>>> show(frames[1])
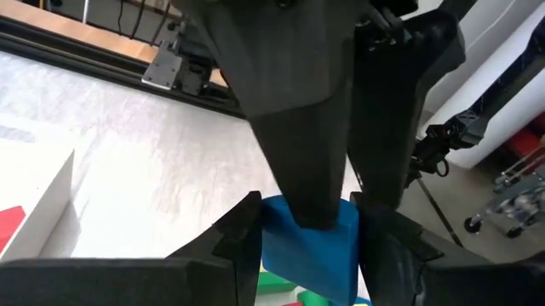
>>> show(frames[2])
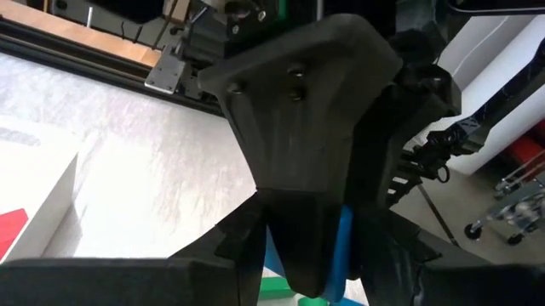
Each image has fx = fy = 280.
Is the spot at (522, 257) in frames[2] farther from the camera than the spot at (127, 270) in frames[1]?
yes
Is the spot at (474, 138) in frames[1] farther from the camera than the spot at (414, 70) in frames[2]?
yes
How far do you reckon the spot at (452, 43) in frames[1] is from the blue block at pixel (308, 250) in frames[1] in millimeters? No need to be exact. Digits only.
104
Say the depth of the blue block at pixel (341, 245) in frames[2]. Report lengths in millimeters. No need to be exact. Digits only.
91
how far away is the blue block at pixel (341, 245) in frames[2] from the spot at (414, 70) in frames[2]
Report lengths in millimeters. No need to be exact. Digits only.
91
